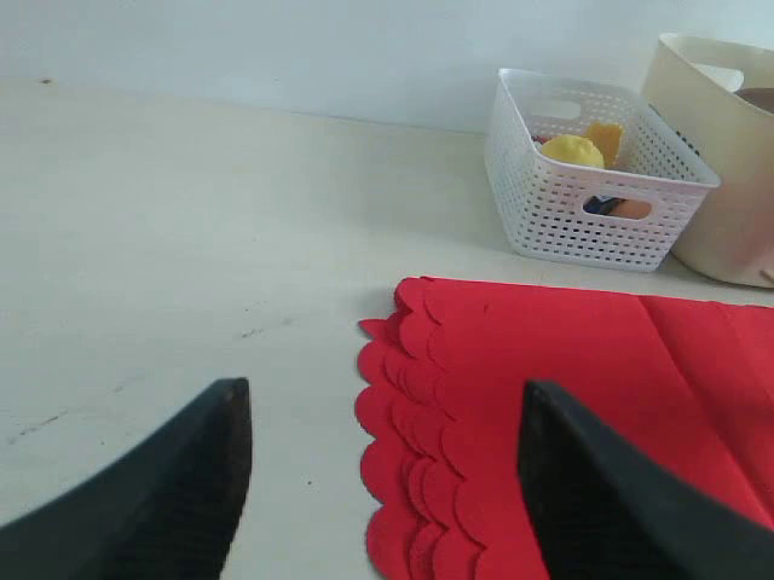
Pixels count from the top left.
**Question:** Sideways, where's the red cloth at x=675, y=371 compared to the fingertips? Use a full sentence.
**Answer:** Centering the tool tip on the red cloth calls for a sideways translation of 190 millimetres right.

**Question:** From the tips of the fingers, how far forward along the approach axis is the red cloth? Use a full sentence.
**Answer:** For the fingertips to be even with the red cloth, the arm must advance 244 millimetres.

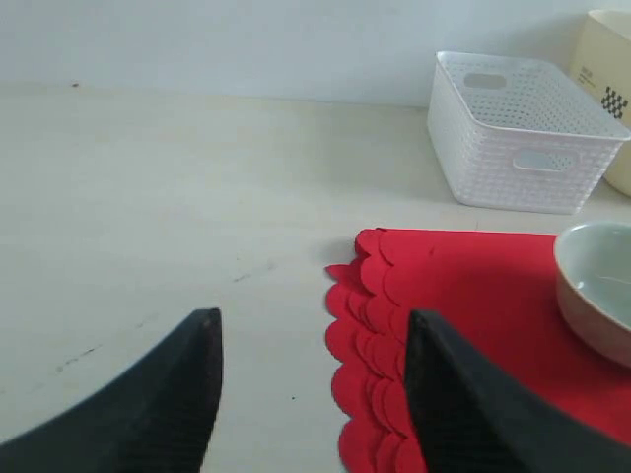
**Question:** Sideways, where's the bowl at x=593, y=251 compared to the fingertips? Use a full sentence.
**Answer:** Centering the tool tip on the bowl calls for a sideways translation of 215 millimetres right.

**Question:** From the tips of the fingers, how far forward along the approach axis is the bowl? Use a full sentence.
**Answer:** For the fingertips to be even with the bowl, the arm must advance 246 millimetres.

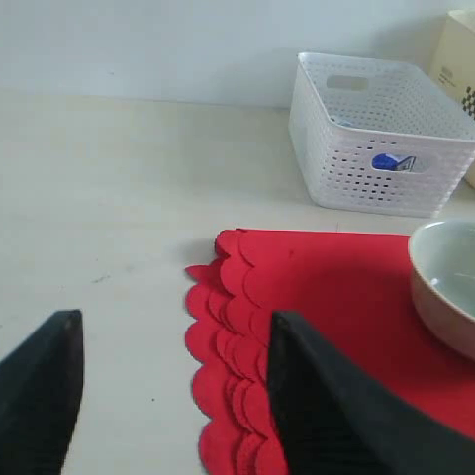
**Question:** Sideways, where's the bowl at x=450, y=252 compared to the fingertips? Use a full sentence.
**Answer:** Centering the tool tip on the bowl calls for a sideways translation of 212 millimetres right.

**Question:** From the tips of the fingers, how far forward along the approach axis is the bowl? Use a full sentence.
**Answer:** For the fingertips to be even with the bowl, the arm must advance 247 millimetres.

